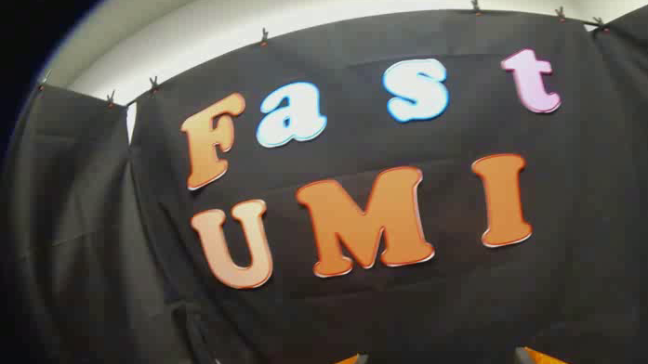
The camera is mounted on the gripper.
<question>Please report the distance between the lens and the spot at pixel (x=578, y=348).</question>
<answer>642 millimetres</answer>
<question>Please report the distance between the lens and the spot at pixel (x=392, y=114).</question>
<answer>950 millimetres</answer>
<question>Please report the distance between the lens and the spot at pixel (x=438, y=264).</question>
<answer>852 millimetres</answer>
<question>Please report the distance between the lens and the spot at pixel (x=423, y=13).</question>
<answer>999 millimetres</answer>
